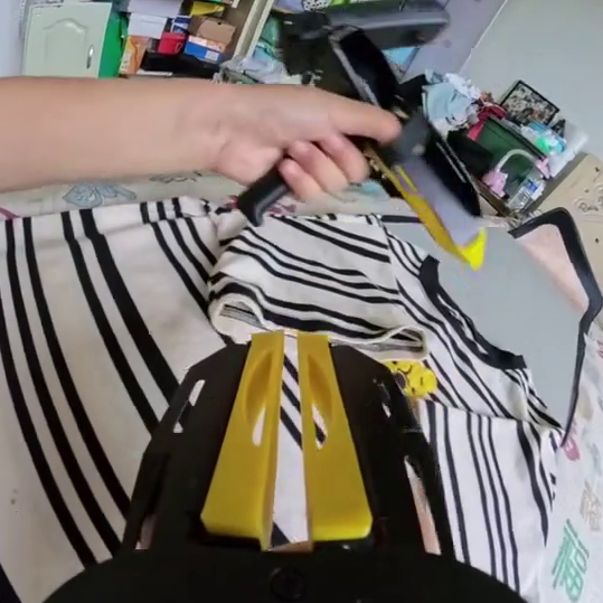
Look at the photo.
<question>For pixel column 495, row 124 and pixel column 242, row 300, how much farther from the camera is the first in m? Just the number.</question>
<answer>1.138</answer>
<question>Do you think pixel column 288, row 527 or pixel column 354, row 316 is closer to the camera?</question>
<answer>pixel column 288, row 527</answer>
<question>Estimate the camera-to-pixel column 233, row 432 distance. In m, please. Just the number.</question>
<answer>0.074</answer>
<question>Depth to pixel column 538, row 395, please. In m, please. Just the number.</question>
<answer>0.390</answer>
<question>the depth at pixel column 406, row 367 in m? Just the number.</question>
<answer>0.292</answer>
